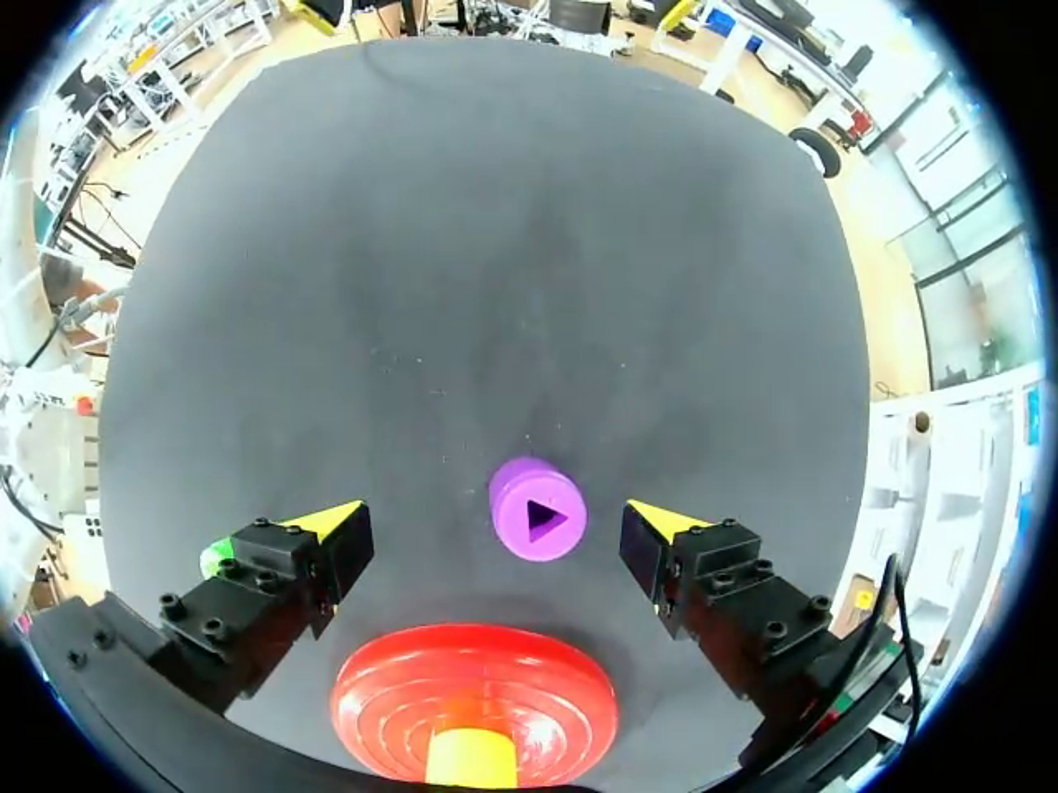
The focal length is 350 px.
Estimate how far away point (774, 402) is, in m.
0.165
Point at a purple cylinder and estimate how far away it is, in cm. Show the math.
Pixel: (538, 504)
Edges: (491, 509), (586, 509)
Apparent size = 586 - 491 = 95 px
Physical size ≈ 3.1 cm
Distance = focal length * physical size / apparent size = 350 * 3.1 / 95 = 11.4 cm
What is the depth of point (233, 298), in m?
0.165
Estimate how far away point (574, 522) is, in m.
0.106
